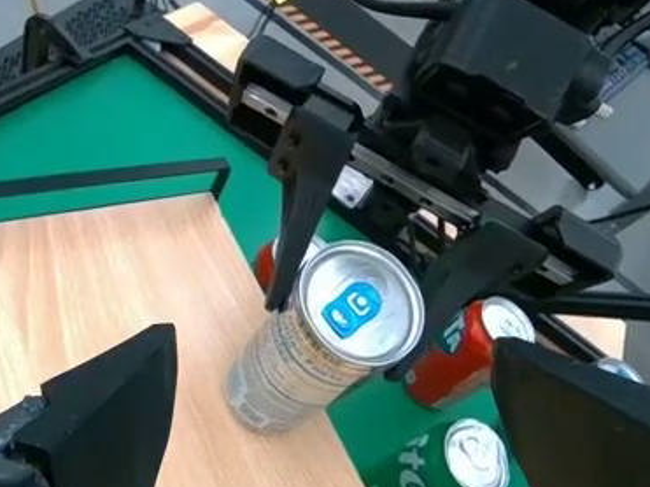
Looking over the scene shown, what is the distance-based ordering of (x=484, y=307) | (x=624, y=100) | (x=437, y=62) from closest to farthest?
(x=437, y=62)
(x=484, y=307)
(x=624, y=100)

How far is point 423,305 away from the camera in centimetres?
22.4

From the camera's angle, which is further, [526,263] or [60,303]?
[60,303]

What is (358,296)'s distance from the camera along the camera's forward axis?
0.743 feet

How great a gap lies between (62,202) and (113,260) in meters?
0.05

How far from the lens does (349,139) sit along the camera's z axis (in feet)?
0.75

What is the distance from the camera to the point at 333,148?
0.755 ft

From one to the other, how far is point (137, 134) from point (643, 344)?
2.17 metres

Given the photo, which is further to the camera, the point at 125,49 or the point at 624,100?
the point at 624,100

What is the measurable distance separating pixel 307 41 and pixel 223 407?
2362 millimetres

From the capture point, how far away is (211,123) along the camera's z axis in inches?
26.06

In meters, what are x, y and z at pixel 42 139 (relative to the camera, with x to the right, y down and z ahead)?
(-0.279, -0.103, 0.542)

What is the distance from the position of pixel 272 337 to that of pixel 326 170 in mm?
80

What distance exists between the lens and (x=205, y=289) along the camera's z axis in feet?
1.15

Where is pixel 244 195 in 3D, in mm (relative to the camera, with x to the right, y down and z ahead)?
(-89, -52, 619)

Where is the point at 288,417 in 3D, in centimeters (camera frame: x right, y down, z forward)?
(-1.9, 8.9, 28.7)

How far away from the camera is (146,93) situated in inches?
25.32

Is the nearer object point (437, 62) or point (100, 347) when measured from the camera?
point (437, 62)

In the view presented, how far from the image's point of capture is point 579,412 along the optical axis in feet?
0.27

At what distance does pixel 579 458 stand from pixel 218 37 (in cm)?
77.3

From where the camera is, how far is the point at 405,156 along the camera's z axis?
251 mm

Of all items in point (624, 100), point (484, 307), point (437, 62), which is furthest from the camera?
point (624, 100)

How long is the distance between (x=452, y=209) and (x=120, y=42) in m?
0.54
